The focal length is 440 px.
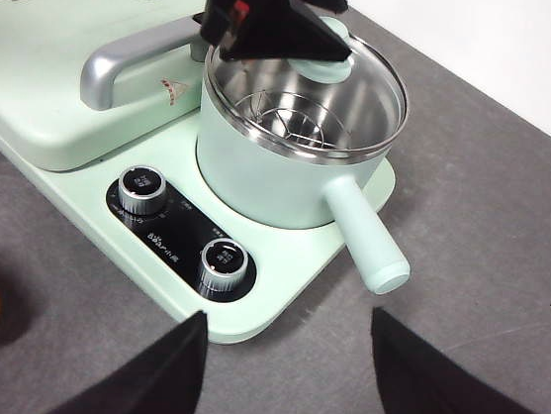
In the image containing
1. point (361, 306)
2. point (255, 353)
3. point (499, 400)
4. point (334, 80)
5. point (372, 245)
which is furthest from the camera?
point (361, 306)

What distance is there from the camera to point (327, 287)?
405 mm

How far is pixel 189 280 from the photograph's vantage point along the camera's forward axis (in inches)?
12.44

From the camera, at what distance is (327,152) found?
0.298 meters

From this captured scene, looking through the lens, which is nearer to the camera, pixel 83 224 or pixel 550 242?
pixel 83 224

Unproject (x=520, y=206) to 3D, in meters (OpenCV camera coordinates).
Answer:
(0.299, -0.001, 0.538)

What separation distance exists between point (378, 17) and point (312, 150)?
528 millimetres

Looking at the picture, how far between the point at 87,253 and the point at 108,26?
0.206 metres

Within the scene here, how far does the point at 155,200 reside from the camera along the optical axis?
333 millimetres

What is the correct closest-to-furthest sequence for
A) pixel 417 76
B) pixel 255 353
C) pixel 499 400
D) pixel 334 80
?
1. pixel 499 400
2. pixel 334 80
3. pixel 255 353
4. pixel 417 76

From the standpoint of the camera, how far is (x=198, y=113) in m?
0.421

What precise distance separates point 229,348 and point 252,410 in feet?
0.161

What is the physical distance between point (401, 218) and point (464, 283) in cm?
9.2

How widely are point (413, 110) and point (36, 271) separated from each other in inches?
19.24

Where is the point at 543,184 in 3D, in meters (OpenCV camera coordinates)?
(0.349, -0.029, 0.575)

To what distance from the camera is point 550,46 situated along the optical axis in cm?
59.3

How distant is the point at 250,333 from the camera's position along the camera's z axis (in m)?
0.311

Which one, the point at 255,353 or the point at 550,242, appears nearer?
the point at 255,353

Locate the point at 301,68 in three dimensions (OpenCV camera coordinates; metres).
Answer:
(0.018, -0.097, 0.317)

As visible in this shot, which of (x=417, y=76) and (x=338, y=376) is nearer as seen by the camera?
(x=338, y=376)

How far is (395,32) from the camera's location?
0.722 metres

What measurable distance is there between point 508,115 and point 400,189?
275 mm

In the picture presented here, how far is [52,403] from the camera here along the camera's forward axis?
30.0 cm
